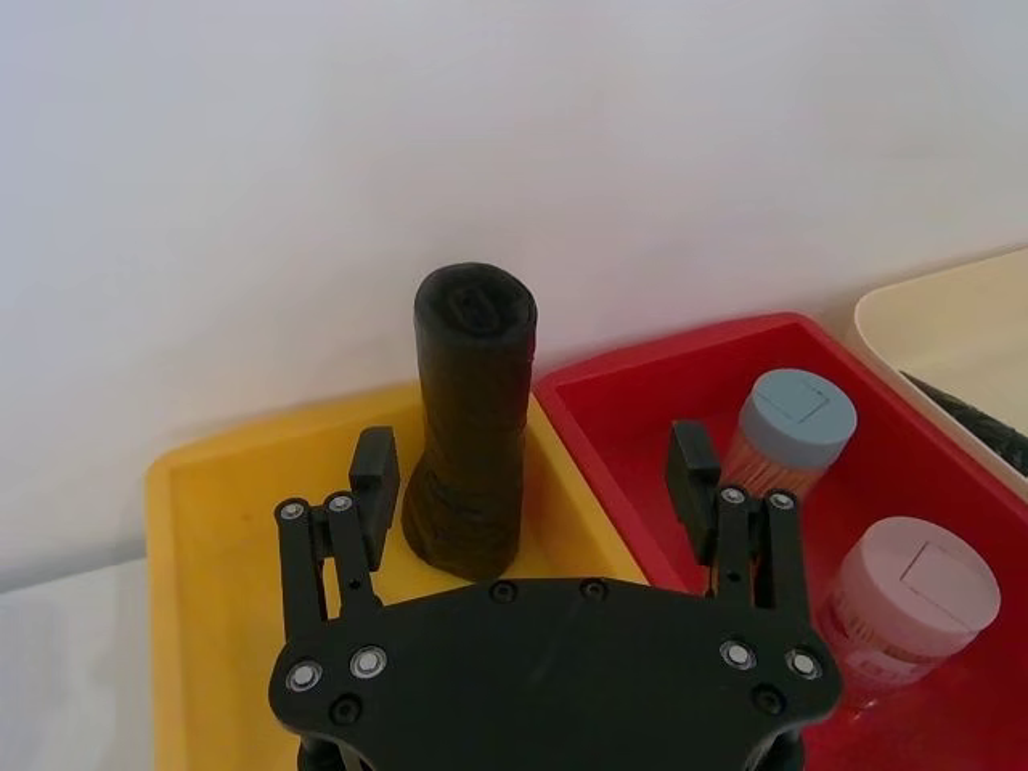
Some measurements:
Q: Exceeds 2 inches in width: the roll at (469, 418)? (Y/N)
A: N
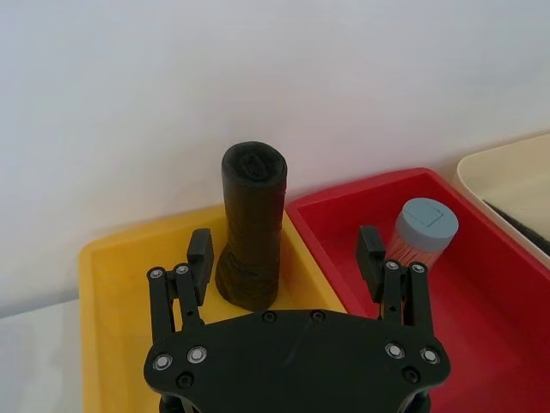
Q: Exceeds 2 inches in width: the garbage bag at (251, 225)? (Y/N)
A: N
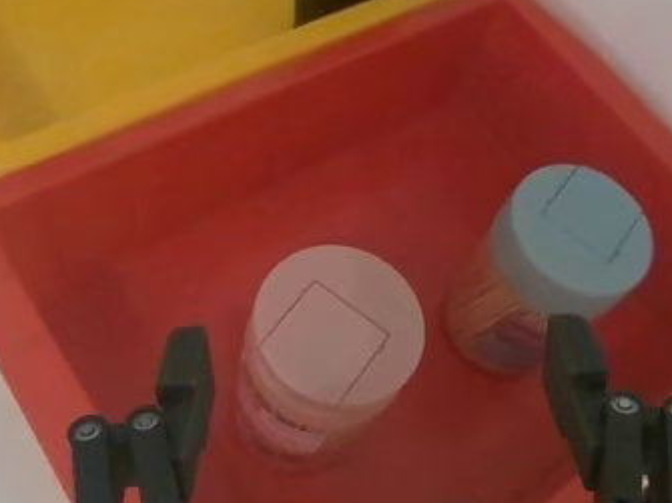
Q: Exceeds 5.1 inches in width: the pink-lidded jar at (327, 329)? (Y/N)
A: N
